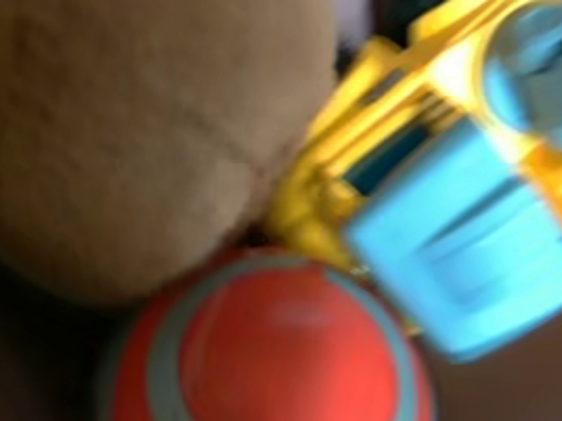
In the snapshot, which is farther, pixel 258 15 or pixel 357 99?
pixel 357 99

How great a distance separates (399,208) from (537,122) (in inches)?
1.32

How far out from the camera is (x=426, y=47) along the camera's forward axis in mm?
127

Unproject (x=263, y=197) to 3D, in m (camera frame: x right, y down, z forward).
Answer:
(-0.003, -0.002, 0.107)

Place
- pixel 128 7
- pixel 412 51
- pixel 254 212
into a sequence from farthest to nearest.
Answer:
pixel 412 51
pixel 254 212
pixel 128 7

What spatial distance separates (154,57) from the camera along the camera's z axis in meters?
0.088

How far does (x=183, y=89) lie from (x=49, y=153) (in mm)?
19

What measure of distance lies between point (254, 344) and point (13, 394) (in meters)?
0.046

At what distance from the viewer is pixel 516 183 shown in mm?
105

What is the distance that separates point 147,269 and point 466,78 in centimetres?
6.6

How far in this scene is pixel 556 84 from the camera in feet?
0.375

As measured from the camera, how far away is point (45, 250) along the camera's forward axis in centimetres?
9.2

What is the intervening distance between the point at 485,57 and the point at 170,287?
6.9 centimetres

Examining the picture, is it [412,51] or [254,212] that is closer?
[254,212]

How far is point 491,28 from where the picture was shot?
0.411 feet

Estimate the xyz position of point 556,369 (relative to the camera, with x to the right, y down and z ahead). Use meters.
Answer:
(0.052, 0.030, 0.128)

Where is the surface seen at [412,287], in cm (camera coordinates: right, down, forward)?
(2.1, 1.2, 10.8)

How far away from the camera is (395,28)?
14.1 cm

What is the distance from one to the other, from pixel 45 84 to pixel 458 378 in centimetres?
9.9

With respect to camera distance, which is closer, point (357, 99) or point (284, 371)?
point (284, 371)

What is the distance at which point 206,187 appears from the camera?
97 millimetres

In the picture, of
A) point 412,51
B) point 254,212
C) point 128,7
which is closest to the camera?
point 128,7

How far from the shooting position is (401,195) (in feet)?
0.341
